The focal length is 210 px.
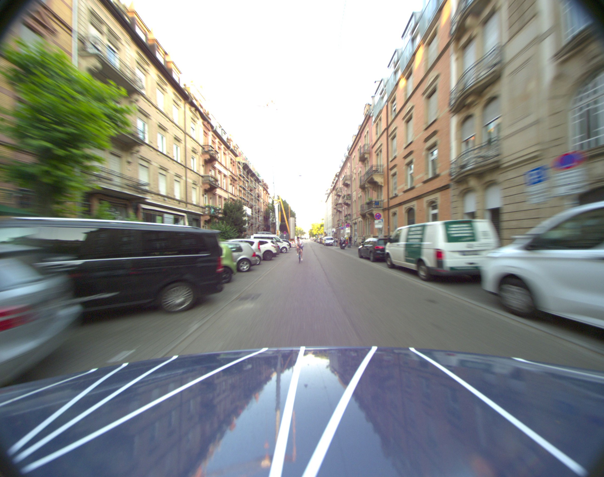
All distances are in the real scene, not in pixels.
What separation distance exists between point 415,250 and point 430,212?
790cm

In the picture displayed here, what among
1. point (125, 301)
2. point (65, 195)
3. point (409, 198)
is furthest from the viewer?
point (409, 198)

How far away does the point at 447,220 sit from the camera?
1156 cm

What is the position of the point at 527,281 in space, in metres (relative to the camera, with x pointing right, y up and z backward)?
(3.71, -0.67, -3.50)

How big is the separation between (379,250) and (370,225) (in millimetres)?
14190

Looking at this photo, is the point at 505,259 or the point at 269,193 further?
the point at 269,193

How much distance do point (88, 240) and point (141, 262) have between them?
82 cm

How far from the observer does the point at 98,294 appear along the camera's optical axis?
12.2ft

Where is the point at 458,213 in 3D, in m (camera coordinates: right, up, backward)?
(7.82, 1.38, -10.70)

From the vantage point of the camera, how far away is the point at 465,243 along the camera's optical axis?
19.8ft

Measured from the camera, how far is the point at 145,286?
4.06 meters

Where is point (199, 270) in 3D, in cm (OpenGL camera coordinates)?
(-231, -65, -470)

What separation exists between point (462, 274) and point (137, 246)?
7.96 metres

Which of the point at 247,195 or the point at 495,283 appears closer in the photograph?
the point at 495,283

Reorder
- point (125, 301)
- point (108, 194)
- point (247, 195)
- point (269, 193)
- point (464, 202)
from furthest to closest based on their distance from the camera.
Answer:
1. point (269, 193)
2. point (247, 195)
3. point (108, 194)
4. point (464, 202)
5. point (125, 301)

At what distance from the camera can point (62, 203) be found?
813cm

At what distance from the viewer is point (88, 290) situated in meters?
3.57

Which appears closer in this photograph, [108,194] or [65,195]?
[65,195]

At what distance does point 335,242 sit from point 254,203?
21006 mm

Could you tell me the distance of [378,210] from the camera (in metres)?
20.9

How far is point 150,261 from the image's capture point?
417 cm

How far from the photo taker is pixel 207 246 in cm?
481

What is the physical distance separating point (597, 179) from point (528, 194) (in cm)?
229
